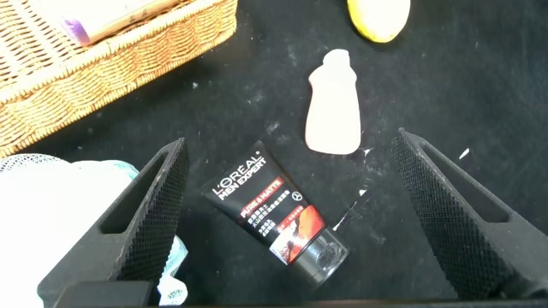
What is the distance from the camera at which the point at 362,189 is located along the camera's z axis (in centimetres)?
28.3

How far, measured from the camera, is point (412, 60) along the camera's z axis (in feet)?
1.154

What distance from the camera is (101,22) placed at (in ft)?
0.736

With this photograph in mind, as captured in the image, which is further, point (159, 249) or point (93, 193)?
point (93, 193)

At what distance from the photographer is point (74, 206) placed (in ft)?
0.484

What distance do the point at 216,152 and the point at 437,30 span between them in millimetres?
350

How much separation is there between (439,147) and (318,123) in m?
0.164

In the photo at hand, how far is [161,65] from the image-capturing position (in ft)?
0.857

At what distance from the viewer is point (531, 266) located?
62mm

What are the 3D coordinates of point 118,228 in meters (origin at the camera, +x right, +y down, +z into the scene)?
(-0.044, 0.022, 0.081)

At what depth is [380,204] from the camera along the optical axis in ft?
0.924

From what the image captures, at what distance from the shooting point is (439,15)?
15.29 inches

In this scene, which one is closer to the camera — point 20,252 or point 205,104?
point 20,252

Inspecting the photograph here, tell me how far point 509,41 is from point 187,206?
1.660 ft

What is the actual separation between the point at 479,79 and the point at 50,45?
0.499m

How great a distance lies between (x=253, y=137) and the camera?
274mm

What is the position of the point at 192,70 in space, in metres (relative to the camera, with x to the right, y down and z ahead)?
(-0.078, -0.084, 0.282)

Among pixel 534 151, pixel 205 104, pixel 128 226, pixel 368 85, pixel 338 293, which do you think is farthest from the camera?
pixel 534 151

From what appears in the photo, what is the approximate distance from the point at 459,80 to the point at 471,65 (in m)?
0.038

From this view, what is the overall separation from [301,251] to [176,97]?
183 mm

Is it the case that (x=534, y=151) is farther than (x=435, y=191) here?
Yes

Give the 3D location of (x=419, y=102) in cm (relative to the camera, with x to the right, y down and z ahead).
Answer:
(18.4, -6.2, 33.4)

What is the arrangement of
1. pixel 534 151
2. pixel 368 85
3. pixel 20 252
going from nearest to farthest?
pixel 20 252 → pixel 368 85 → pixel 534 151
